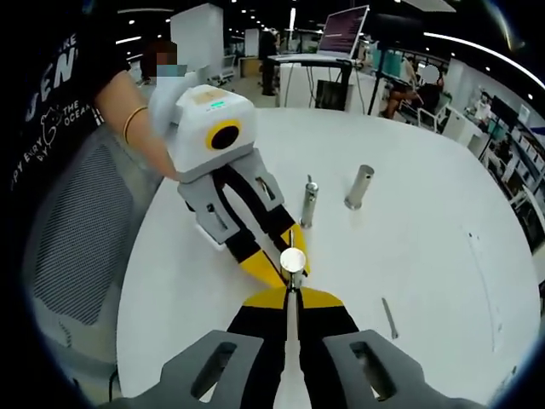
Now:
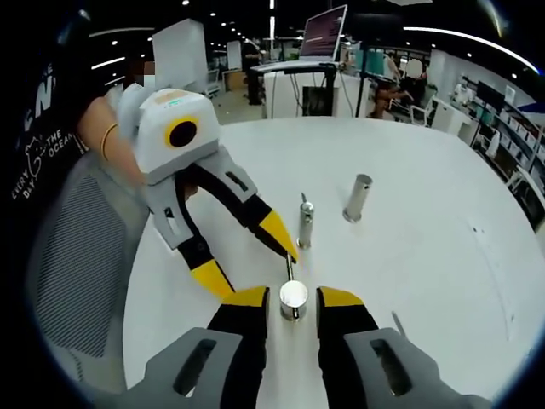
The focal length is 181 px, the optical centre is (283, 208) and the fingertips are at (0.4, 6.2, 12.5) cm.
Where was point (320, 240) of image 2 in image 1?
[321, 222]
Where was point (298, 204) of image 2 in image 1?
[304, 184]
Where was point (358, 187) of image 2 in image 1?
[360, 176]
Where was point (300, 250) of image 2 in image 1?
[301, 229]
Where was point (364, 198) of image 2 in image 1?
[365, 186]
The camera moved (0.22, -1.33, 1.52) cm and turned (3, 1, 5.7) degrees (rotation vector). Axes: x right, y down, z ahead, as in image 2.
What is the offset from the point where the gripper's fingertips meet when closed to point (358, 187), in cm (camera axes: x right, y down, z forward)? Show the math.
In image 1: (360, 176)
Lens distortion: small
With the camera's turn undone = (360, 176) rotated by (-3, -1, -5.7) degrees = (353, 179)
Parallax in y = 179 − 187 = -8 px, too small to triangulate
Depth ≈ 19.6 cm
Right of the camera ≈ 8.6 cm
Down from the camera ≈ -2.4 cm
From the fingertips = (right, down, depth) − fingertips = (8.6, -2.4, 19.6) − (0.4, 6.2, 12.5) = (8.2, -8.6, 7.1) cm
Would closing now pinch that exact spot? no
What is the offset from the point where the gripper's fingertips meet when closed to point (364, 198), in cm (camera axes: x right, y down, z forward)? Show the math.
In image 1: (365, 186)
Lens distortion: small
With the camera's turn undone = (365, 186) rotated by (-3, -1, -5.7) degrees = (359, 188)
Parallax in y = 188 − 198 = -10 px
Pixels from centre = 188 − 208 = -20 px
Depth = (focal length × move down − pixels from centre × move ahead) / parallax = (181 × (-1.33) − (-20) × 1.52) / (-10) = (-240.73 − (-30.4)) / (-10) = -210.33 / (-10) = 21.0 cm
Right of the camera ≈ 10.0 cm
Down from the camera ≈ -1.3 cm
From the fingertips = (right, down, depth) − fingertips = (10.0, -1.3, 21.0) − (0.4, 6.2, 12.5) = (9.6, -7.5, 8.5) cm
Would closing now pinch that exact spot? no
